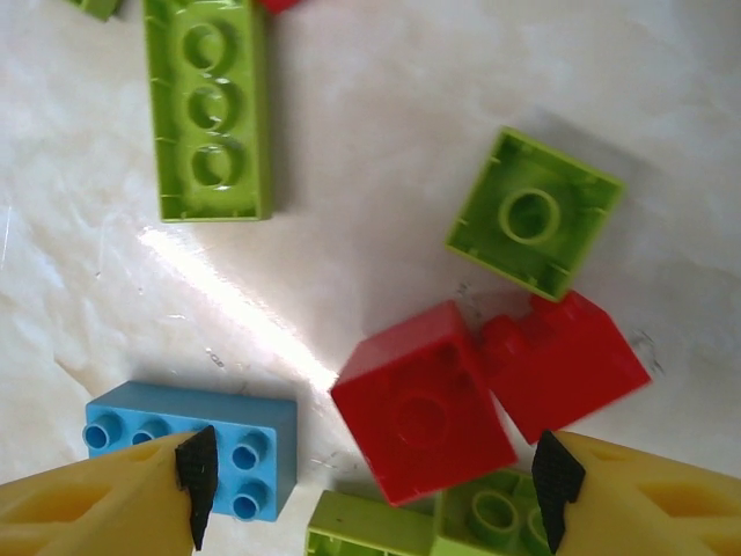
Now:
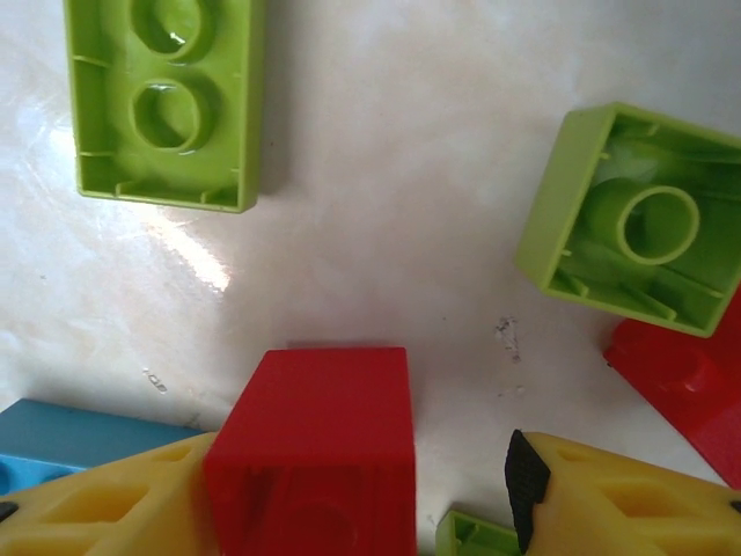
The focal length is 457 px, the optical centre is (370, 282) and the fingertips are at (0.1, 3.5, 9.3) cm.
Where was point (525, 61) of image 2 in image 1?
[441, 97]
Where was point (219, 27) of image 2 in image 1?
[239, 109]
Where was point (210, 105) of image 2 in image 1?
[236, 156]
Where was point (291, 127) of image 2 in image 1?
[291, 164]
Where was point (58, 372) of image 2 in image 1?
[150, 358]
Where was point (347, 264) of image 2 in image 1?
[340, 254]
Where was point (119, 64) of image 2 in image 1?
[182, 140]
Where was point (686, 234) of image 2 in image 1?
[548, 223]
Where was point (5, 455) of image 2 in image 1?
[119, 408]
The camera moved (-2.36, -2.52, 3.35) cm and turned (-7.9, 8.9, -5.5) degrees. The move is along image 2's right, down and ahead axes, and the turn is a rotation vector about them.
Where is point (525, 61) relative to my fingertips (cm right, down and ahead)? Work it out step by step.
Same point in image 1: (441, 97)
Lens distortion: small
Without the rotation = (441, 97) rotated by (7.9, -8.9, 5.5) degrees = (393, 27)
Disparity in x = 393 − 525 = -132 px
Pixels from centre = 393 − 370 = 23 px
Depth = (focal length × move right − pixels from centre × move ahead) ÷ disparity = (457 × (-2.36) − 23 × 3.35) ÷ (-132) = (-1078.52 − 77.05) ÷ (-132) = -1155.57 ÷ (-132) = 8.8 cm
Right of the camera = (x − centre x) × depth ÷ focal length = (525 − 370) × 8.8 ÷ 457 = 3.0 cm
Down from the camera = (y − centre y) × depth ÷ focal length = (61 − 282) × 8.8 ÷ 457 = -4.3 cm
Offset = (right, down, depth) − fingertips = (3.0, -4.3, 8.8) − (0.1, 3.5, 9.3) = (2.9, -7.8, -0.5) cm
Between the fingers? no
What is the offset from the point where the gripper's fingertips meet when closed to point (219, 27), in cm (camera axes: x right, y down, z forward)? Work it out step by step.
Same point in image 1: (239, 109)
Lens distortion: small
Without the rotation = (239, 109) rotated by (7.9, -8.9, 5.5) degrees = (169, 2)
Disparity in x = 169 − 219 = -50 px
Pixels from centre = 169 − 370 = -201 px
Depth = (focal length × move right − pixels from centre × move ahead) ÷ disparity = (457 × (-2.36) − (-201) × 3.35) ÷ (-50) = (-1078.52 − (-673.35)) ÷ (-50) = -405.17 ÷ (-50) = 8.1 cm
Right of the camera = (x − centre x) × depth ÷ focal length = (219 − 370) × 8.1 ÷ 457 = -2.7 cm
Down from the camera = (y − centre y) × depth ÷ focal length = (27 − 282) × 8.1 ÷ 457 = -4.5 cm
Offset = (right, down, depth) − fingertips = (-2.7, -4.5, 8.1) − (0.1, 3.5, 9.3) = (-2.8, -8.0, -1.2) cm
Between the fingers? no
